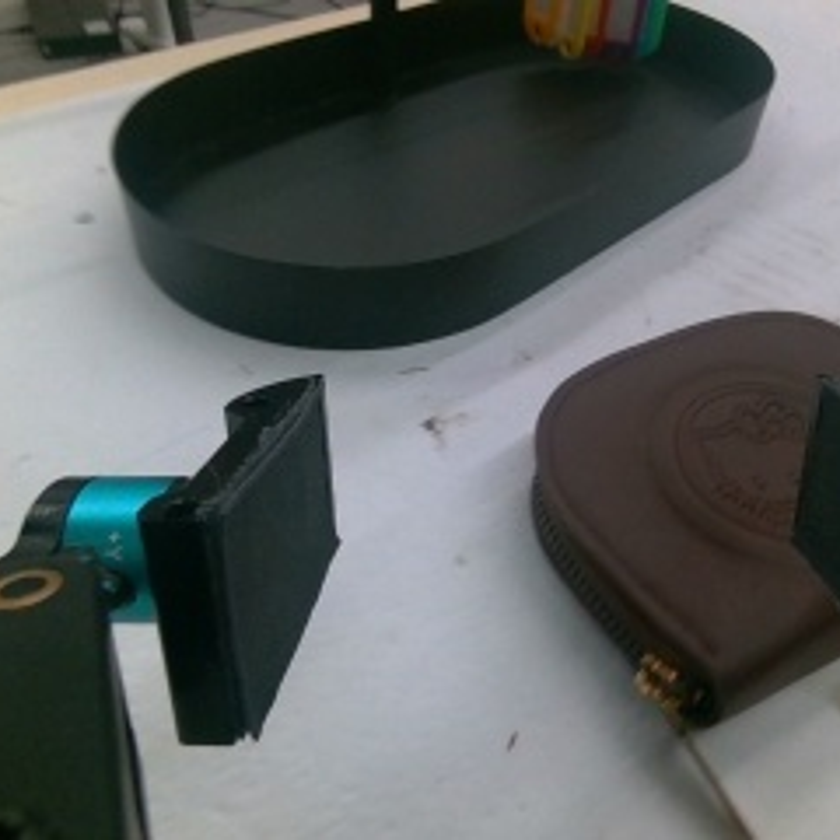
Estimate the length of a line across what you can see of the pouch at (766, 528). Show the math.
True size ~ 8.7 cm
Edge pixels: (662, 337), (836, 657)
Apparent size = sqrt((836 - 662)**2 + (657 - 337)**2) = 364 px
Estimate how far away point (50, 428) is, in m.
0.200
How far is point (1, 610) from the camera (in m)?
0.062
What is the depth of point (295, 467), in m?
0.092
